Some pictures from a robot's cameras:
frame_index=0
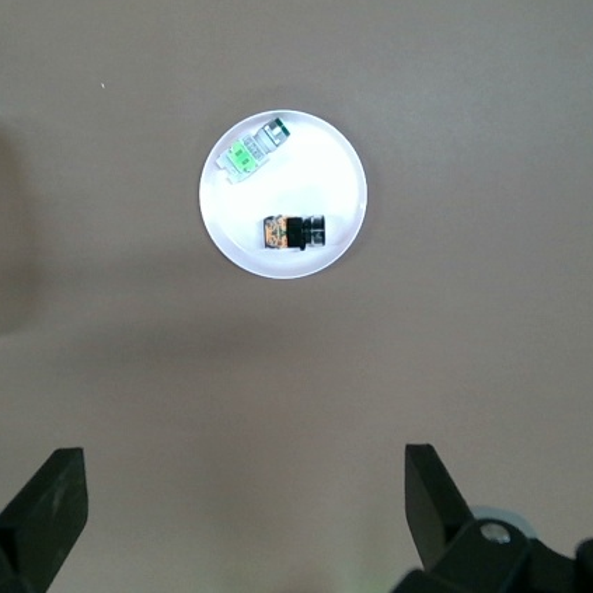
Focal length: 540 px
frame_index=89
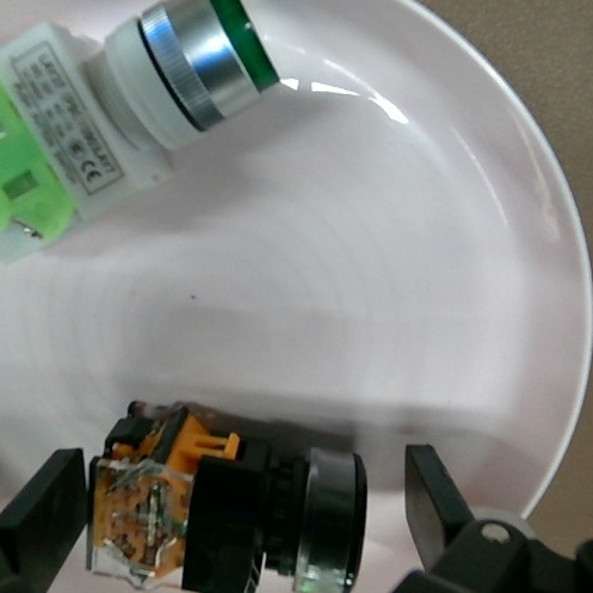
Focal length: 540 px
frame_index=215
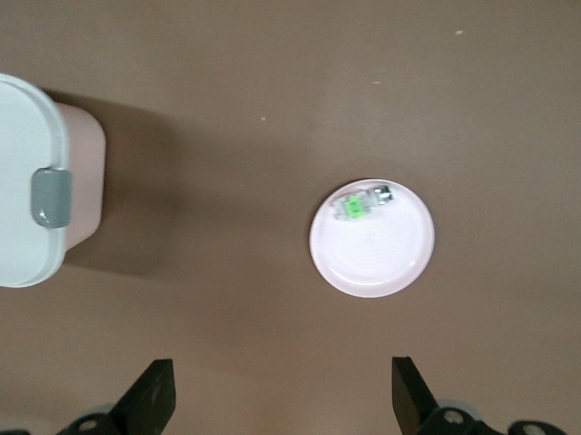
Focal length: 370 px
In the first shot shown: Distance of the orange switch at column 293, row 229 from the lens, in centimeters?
59.7 cm
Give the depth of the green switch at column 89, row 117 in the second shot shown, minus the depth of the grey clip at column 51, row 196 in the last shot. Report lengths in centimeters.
-29.2 cm
